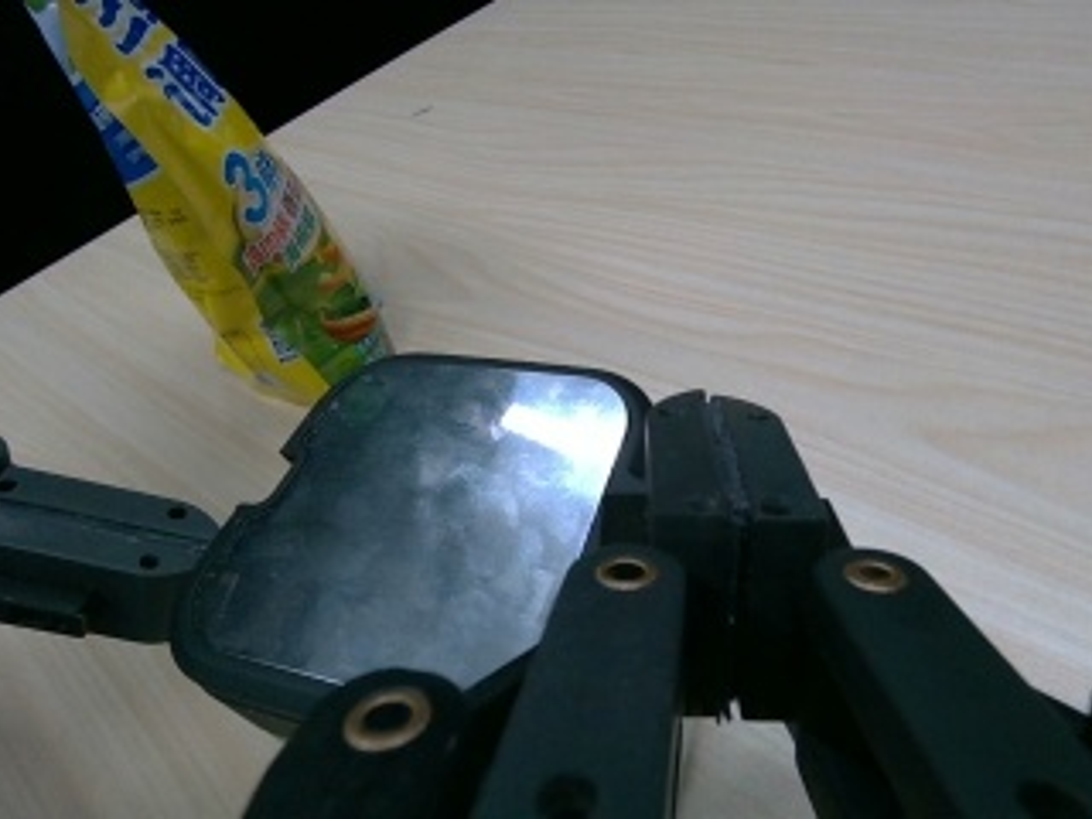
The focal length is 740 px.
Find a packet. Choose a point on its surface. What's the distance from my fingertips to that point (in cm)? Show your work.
Where the fingertips would meet: at (699, 452), depth ≈ 11.2 cm
Packet: at (237, 226), depth ≈ 23.4 cm
Forward = object depth − fingertip depth = 23.4 − 11.2 = 12.2 cm
Right of the fingertips ≈ -13.7 cm
Down from the fingertips ≈ -6.4 cm
Total distance = √(forward² + right² + down²) = √(12.2² + (-13.7)² + (-6.4)²) = 19.4 cm
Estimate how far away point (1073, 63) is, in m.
0.370
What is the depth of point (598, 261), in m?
0.330
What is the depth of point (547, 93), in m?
0.474
